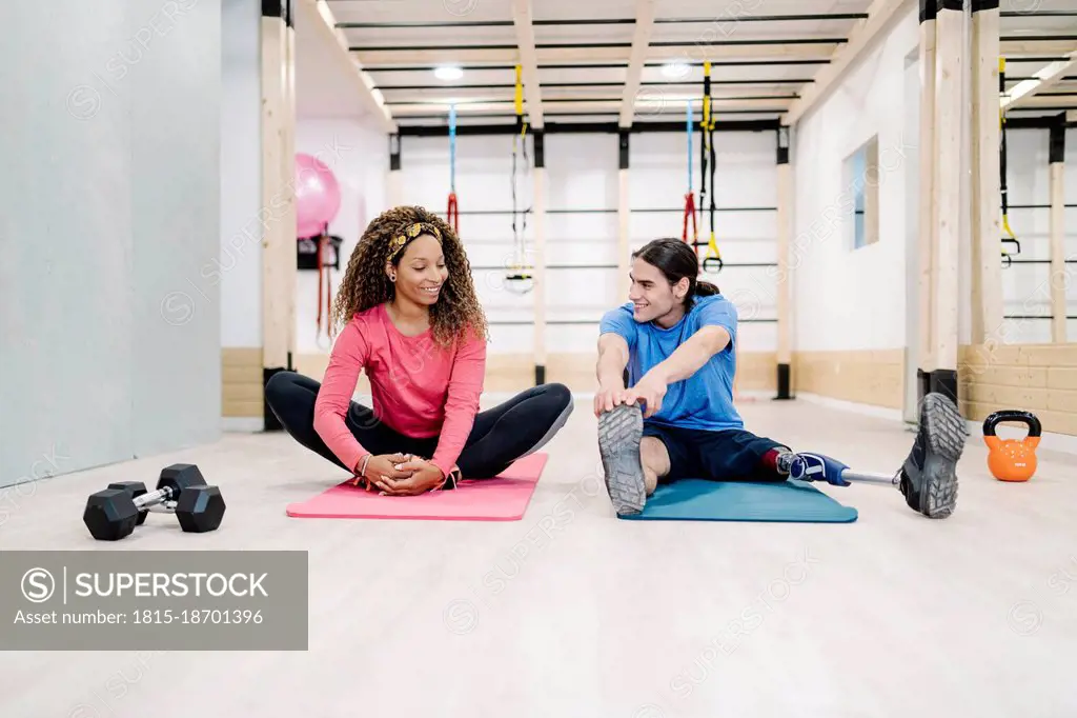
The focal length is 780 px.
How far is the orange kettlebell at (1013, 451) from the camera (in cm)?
244.9
